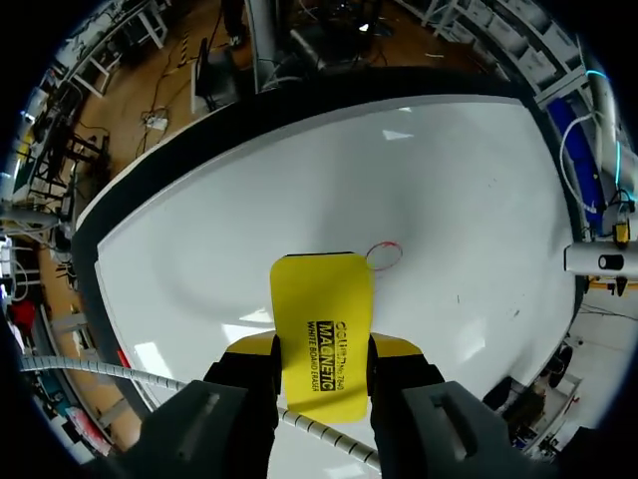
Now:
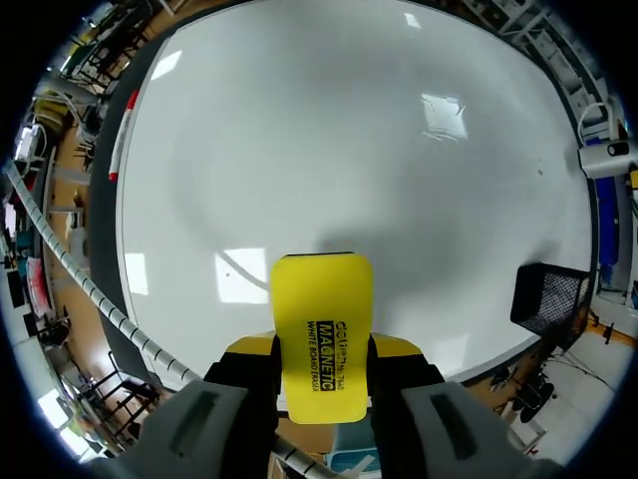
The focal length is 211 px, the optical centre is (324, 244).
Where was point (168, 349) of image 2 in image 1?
out of view
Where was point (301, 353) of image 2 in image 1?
moved
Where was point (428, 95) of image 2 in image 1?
hidden
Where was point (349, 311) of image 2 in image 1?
moved
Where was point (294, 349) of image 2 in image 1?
moved
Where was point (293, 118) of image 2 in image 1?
hidden
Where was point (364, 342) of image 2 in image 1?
on the gripper
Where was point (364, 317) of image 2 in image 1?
moved
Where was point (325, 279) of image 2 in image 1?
moved
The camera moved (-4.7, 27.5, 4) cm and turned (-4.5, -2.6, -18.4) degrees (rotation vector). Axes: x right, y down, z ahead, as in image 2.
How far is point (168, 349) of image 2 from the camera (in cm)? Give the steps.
Same point in image 1: out of view, so can't triangulate
Depth by eye ≈ 17.1 cm
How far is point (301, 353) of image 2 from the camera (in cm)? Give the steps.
Same point in image 1: it moved, so can't triangulate
Depth by eye ≈ 8.9 cm
